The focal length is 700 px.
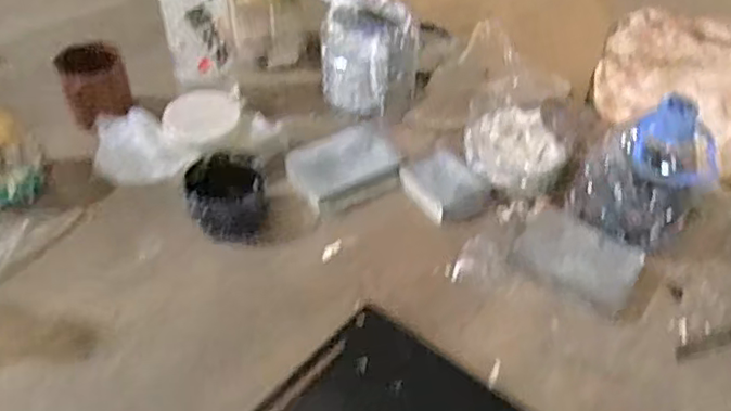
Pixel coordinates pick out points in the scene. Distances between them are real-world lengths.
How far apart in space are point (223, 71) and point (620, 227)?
16.52 inches

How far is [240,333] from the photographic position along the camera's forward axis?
56.8 cm

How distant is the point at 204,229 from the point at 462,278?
232 millimetres

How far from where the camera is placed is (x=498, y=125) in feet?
2.271

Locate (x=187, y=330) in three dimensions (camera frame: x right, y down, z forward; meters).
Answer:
(-0.144, 0.101, 0.571)

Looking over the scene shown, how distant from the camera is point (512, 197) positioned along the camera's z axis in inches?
26.23

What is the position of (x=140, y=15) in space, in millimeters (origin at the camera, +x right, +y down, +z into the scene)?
(-287, -242, 906)

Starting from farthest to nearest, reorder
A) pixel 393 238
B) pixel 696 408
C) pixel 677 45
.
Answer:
pixel 677 45
pixel 393 238
pixel 696 408

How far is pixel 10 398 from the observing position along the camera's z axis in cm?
52.8

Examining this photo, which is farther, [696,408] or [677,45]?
[677,45]

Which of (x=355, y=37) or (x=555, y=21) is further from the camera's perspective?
(x=555, y=21)

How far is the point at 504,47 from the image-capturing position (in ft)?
2.673

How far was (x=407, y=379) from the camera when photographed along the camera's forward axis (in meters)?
0.529

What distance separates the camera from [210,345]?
562mm

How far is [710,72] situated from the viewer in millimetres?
697

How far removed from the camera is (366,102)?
74.2cm

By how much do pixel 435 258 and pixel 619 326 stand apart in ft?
0.541

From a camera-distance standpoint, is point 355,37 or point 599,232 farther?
point 355,37

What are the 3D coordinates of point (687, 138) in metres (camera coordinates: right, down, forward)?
(0.254, -0.053, 0.545)

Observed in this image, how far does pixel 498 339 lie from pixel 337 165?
0.744 ft

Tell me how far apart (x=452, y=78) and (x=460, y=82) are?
0.43 inches

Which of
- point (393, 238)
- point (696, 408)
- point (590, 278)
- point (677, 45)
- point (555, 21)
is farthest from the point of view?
point (555, 21)

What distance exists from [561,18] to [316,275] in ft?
1.449
